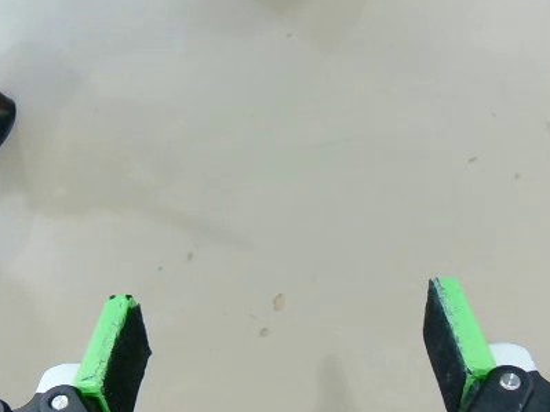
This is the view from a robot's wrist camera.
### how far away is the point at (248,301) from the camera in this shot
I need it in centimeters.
I'd estimate 34 centimeters.

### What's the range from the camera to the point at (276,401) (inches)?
It's about 12 inches away.

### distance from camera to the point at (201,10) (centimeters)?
About 47 centimeters.

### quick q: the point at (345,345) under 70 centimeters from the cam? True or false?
true

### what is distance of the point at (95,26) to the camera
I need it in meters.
About 0.51 meters.

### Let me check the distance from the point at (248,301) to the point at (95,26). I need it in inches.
My estimate is 14 inches.

